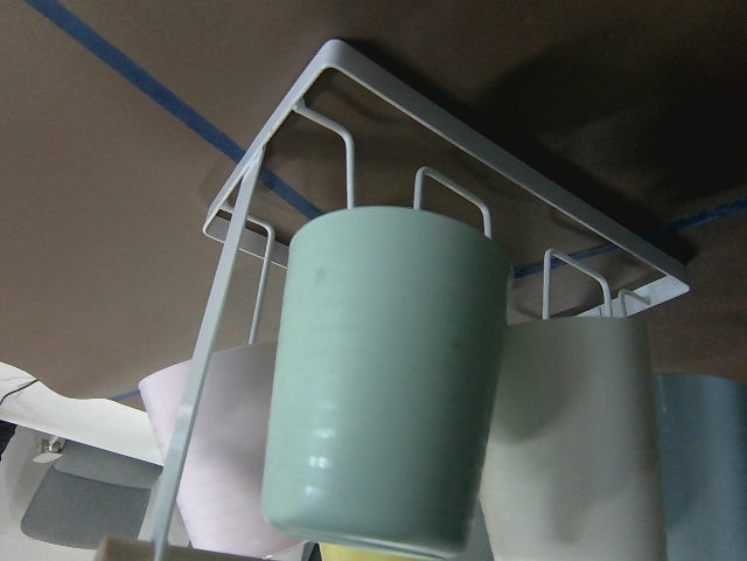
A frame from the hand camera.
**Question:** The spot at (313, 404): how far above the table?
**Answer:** 132mm

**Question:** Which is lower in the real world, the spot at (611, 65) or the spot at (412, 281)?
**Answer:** the spot at (611, 65)

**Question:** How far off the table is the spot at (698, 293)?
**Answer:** 0mm

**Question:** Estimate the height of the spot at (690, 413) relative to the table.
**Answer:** 98mm

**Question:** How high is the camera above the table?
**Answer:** 178mm

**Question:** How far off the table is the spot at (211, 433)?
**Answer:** 119mm

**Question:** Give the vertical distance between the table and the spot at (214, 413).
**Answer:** 112mm

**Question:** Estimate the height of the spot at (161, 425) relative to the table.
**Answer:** 114mm

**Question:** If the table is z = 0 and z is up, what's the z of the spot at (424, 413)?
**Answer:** 133mm

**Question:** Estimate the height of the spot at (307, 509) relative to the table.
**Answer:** 156mm

